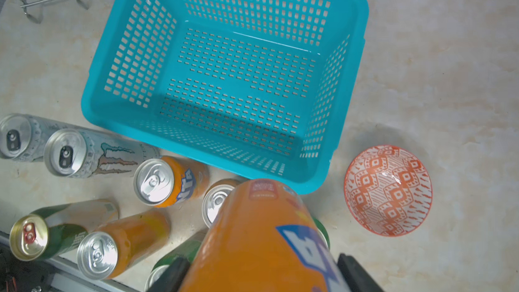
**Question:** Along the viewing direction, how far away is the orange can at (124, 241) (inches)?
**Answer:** approx. 10.6 inches

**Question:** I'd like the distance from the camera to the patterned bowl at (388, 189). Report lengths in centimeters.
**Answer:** approx. 32.8 centimeters

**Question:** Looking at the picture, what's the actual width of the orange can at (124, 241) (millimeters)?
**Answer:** approx. 61 millimeters

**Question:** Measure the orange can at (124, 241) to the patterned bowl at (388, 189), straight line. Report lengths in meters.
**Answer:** approx. 0.384 meters

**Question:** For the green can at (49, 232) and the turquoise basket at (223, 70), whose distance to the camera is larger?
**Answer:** the turquoise basket

